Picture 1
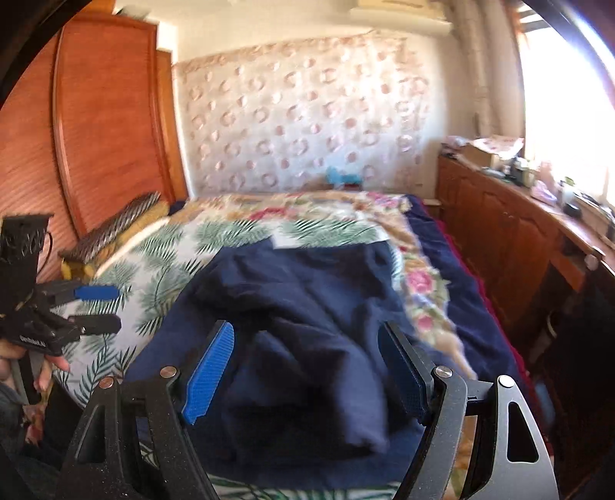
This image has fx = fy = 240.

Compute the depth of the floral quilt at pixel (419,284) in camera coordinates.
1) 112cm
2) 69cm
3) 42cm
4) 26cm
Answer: 2
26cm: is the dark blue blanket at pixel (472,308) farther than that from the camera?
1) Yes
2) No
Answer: 1
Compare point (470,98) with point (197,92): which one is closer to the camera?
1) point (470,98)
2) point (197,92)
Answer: 1
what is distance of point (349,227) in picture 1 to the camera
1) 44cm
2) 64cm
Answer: 1
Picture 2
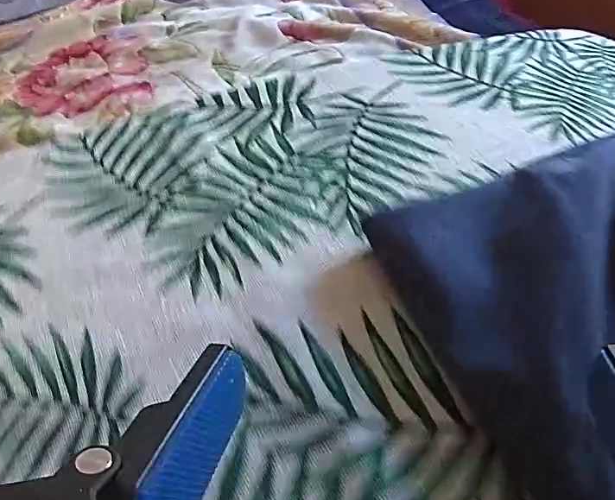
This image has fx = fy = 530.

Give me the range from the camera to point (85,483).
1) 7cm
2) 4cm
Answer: 1
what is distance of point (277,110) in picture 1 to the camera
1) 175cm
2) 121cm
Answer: 1
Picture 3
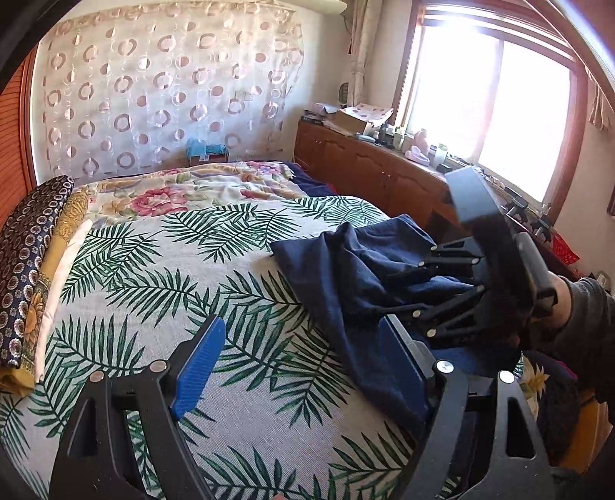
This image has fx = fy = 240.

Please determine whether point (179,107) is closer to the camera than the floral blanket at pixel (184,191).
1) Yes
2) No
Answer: 2
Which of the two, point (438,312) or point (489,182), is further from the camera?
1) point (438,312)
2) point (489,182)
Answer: 2
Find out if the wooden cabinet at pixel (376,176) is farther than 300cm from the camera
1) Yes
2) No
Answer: 2
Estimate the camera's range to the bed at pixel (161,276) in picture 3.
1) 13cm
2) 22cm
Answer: 2
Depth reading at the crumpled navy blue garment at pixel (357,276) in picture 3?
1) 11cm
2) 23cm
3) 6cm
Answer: 2
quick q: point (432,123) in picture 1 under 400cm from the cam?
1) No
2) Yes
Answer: 2
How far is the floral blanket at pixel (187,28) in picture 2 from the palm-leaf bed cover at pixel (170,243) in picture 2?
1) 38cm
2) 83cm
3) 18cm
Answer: 2
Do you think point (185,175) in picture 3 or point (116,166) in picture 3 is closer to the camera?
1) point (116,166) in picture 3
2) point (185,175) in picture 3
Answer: 2
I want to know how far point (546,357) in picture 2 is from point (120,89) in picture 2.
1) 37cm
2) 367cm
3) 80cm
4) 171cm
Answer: 3
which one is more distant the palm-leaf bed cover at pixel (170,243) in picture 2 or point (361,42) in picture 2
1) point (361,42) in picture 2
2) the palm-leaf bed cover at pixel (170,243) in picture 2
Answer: 1
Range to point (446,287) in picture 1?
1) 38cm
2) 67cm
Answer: 2
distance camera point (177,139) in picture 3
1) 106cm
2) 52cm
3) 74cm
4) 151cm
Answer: 4
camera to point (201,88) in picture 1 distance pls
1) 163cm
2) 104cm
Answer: 1
